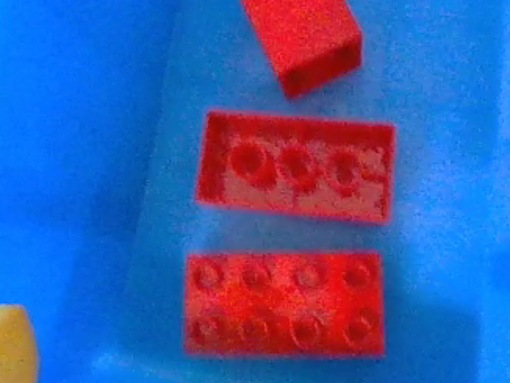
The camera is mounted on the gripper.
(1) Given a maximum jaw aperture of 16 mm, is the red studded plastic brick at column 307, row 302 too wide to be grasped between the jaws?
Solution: Yes.
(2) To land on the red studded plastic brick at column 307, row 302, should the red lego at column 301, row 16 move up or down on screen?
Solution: Down.
